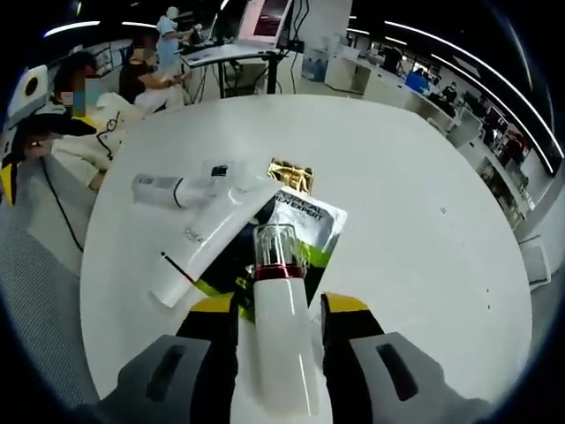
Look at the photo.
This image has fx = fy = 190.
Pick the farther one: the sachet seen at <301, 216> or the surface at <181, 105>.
the surface at <181, 105>
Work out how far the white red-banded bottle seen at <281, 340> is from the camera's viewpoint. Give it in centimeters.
roughly 10.8 centimeters
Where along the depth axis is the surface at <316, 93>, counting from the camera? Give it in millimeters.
roughly 2595 millimeters
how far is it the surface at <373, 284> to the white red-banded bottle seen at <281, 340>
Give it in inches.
roughly 4.8 inches
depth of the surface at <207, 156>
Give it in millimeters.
roughly 273 millimeters
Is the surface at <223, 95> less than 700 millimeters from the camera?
no
